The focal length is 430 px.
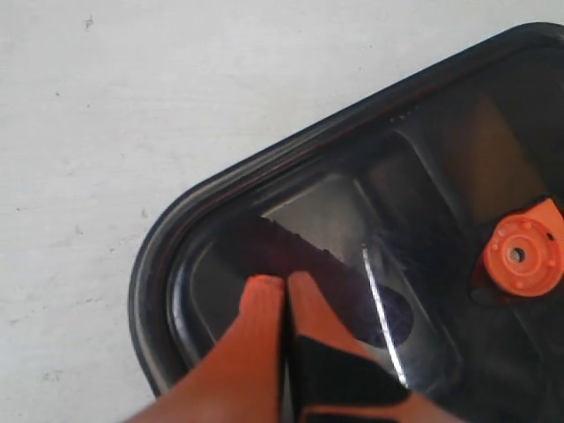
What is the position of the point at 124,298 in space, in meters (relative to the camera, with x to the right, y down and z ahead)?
(-0.068, 0.047, 0.192)

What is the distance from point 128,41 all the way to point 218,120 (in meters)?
0.06

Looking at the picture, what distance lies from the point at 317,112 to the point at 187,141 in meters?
0.07

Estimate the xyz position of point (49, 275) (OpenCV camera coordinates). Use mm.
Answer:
(-98, 36, 187)

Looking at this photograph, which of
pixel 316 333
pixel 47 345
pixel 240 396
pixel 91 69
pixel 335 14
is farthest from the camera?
pixel 335 14

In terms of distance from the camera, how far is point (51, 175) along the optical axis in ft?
0.63

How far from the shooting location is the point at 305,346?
8.0 centimetres

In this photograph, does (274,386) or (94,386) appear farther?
(94,386)

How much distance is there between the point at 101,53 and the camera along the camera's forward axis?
20.7 centimetres

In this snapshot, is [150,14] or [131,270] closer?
[131,270]

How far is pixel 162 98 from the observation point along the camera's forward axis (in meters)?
0.21

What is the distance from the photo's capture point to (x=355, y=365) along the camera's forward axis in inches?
2.91

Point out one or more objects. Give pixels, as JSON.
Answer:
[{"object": "lid", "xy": [352, 168]}, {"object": "sausage", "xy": [307, 256]}]

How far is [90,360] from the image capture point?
0.606 feet

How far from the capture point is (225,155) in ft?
0.70

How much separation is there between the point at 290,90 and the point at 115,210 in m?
0.10

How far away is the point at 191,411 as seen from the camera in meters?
0.06

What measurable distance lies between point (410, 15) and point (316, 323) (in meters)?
0.22
